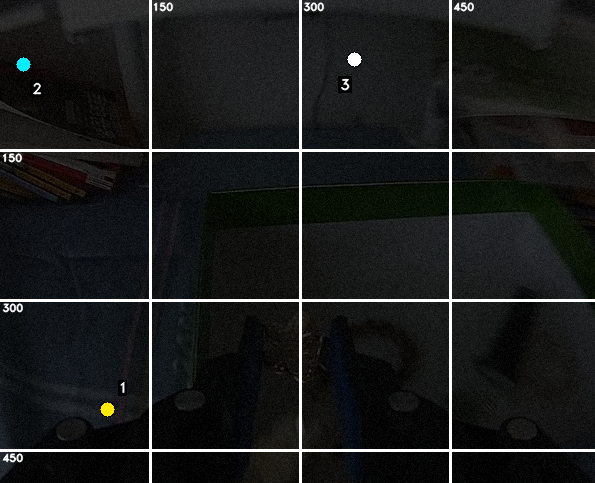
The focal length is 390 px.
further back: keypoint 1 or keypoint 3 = keypoint 3
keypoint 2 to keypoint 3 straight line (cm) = 43.0
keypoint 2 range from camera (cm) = 37.6
